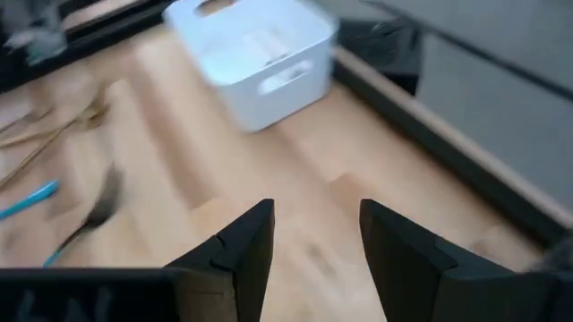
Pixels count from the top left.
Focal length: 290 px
Query: How far forward of the tool tip is the thin blue handle seen at (48,189), along the tool axis?
Result: 194 millimetres
Query: Lateral shift needed to align the end effector with the thin blue handle seen at (48,189)?
Result: Left 282 millimetres
